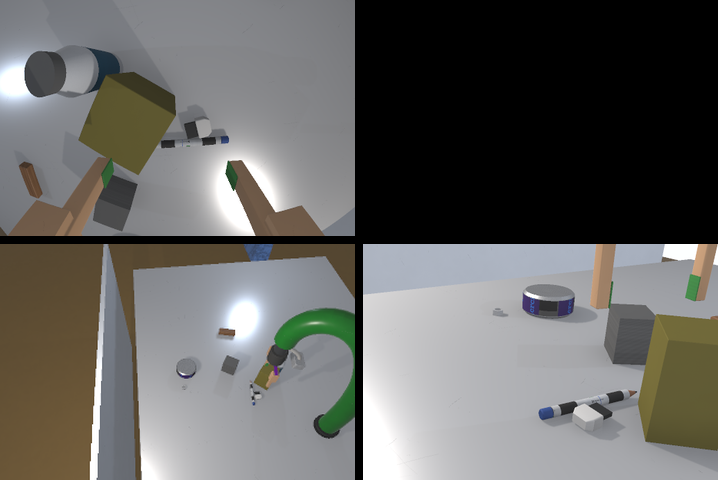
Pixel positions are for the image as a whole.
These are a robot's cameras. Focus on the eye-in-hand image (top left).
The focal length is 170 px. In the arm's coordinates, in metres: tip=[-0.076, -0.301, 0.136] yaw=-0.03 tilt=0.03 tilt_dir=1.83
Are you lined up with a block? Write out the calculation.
Block: pixel (128, 119)
Going straight down, the gripper lands at: (171, 120)
Offset right in the picture ≈ -0.032 m
Offset up in the picture ≈ 0.028 m
Picture right, in the arm's axes = (cos(yaw), sin(yaw)) = (cos(-0.03), sin(-0.03)) = (1.000, -0.030)
Picture up, in the arm's axes = (-sin(yaw), cos(yaw)) = (0.030, 1.000)
Move = offset right × picture right + offset up × picture up = -0.032 × (1.000, -0.030) + 0.028 × (0.030, 1.000) = (-0.031, 0.029) m
Goal = tip + move = (-0.076, -0.301) + (-0.031, 0.029) = (-0.107, -0.272) m
Distance to move = √((-0.031)² + 0.029²) = 0.042 m
Lined up (within 0.02 m)? 0.042 ≥ 0.02, so no
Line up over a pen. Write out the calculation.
Pen: pixel (193, 142)
Going straight down, the gripper lands at: (171, 120)
Offset right in the picture ≈ 0.029 m
Offset up in the picture ≈ -0.026 m
Picture right, in the arm's axes = (cos(yaw), sin(yaw)) = (cos(-0.03), sin(-0.03)) = (1.000, -0.030)
Picture up, in the arm's axes = (-sin(yaw), cos(yaw)) = (0.030, 1.000)
Move = offset right × picture right + offset up × picture up = 0.029 × (1.000, -0.030) + (-0.026) × (0.030, 1.000) = (0.028, -0.027) m
Goal = tip + move = (-0.076, -0.301) + (0.028, -0.027) = (-0.048, -0.328) m
Distance to move = √(0.028² + (-0.027)²) = 0.039 m
Lined up before the move (within 0.02 m)? 0.039 ≥ 0.02, so no
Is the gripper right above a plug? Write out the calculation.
Plug: pixel (198, 128)
Going straight down, the gripper lands at: (171, 120)
Offset right in the picture ≈ 0.034 m
Offset up in the picture ≈ -0.006 m
Picture right, in the arm's axes = (cos(yaw), sin(yaw)) = (cos(-0.03), sin(-0.03)) = (1.000, -0.030)
Picture up, in the arm's axes = (-sin(yaw), cos(yaw)) = (0.030, 1.000)
Move = offset right × picture right + offset up × picture up = 0.034 × (1.000, -0.030) + (-0.006) × (0.030, 1.000) = (0.034, -0.007) m
Goal = tip + move = (-0.076, -0.301) + (0.034, -0.007) = (-0.042, -0.308) m
Distance to move = √(0.034² + (-0.007)²) = 0.035 m
Lined up (within 0.02 m)? 0.035 ≥ 0.02, so no
